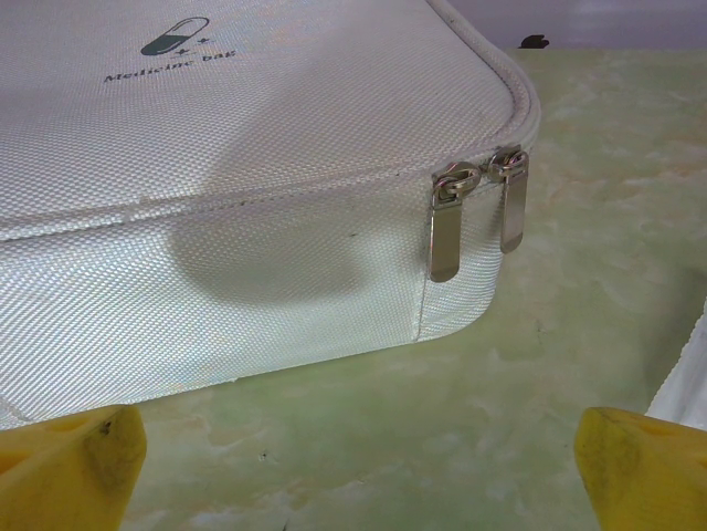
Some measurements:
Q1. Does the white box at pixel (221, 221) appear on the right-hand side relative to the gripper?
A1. no

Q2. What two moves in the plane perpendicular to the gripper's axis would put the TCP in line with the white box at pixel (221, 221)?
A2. left by 38 millimetres, up by 25 millimetres

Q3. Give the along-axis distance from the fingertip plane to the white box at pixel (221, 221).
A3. 40 millimetres

